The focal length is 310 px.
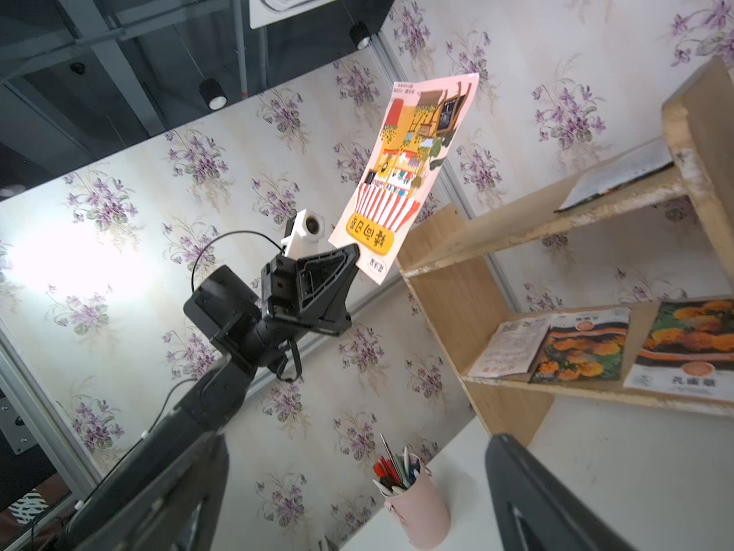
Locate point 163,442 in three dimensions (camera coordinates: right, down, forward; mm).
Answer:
(-230, 176, 336)

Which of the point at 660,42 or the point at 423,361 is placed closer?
the point at 660,42

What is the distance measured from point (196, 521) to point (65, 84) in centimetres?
338.8

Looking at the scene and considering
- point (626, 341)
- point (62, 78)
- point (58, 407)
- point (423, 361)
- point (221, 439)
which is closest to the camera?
point (221, 439)

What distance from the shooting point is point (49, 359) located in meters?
0.558

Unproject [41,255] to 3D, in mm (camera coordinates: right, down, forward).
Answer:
(-633, -37, 563)

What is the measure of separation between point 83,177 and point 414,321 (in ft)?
2.652

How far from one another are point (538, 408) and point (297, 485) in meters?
0.566

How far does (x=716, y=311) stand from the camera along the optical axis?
410mm

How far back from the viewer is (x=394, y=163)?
31.8cm

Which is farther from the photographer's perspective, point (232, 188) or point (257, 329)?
point (232, 188)

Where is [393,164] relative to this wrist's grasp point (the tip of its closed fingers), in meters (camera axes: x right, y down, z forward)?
(0.031, -0.157, 0.223)

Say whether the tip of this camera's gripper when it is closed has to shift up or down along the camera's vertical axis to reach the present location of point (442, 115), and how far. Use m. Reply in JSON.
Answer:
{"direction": "up", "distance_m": 0.187}

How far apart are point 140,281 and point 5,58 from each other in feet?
6.845

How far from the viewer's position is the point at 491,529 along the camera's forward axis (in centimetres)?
54.8

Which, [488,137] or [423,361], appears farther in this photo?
[423,361]

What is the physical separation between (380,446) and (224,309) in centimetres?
60.1

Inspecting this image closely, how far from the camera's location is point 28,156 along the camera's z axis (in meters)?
2.101

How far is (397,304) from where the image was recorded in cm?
83.7

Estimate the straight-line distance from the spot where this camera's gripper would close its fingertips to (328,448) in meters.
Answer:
0.741

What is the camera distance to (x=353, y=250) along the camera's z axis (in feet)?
1.045

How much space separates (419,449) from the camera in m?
0.827

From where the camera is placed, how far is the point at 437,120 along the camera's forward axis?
0.291 meters

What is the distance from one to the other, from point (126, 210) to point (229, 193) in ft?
0.678

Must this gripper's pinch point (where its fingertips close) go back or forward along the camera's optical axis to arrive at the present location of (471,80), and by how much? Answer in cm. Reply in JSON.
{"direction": "forward", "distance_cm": 17.6}

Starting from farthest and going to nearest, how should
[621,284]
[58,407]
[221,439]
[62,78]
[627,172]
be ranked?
[62,78], [621,284], [58,407], [627,172], [221,439]

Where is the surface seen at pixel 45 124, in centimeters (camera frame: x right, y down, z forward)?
(-219.8, -96.0, 197.3)
